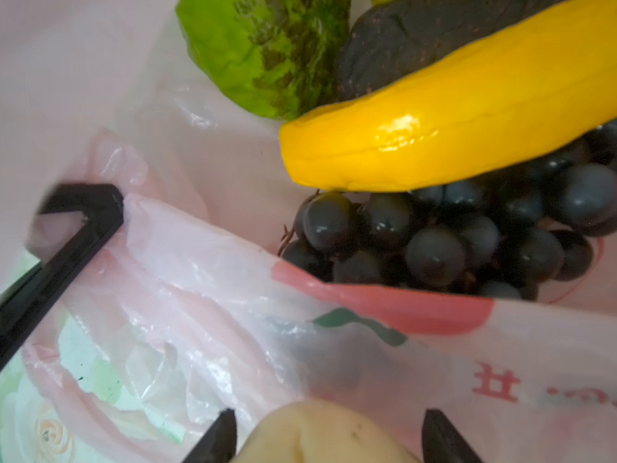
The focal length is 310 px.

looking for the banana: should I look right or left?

right

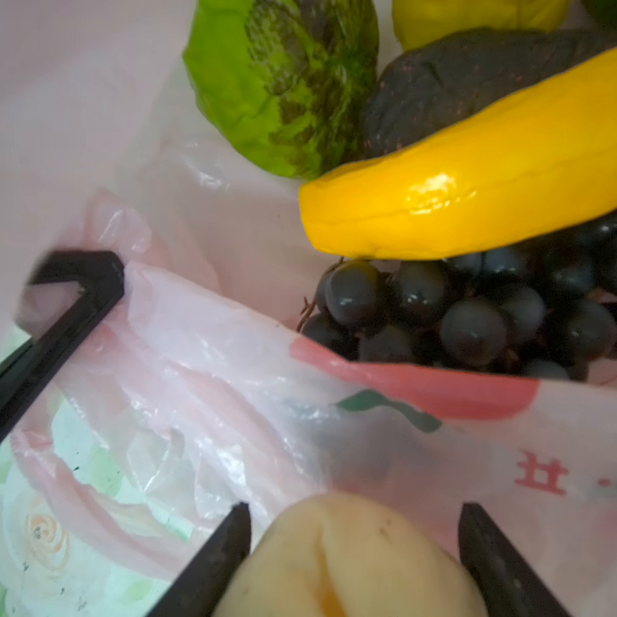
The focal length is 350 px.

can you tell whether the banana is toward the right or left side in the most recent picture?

right

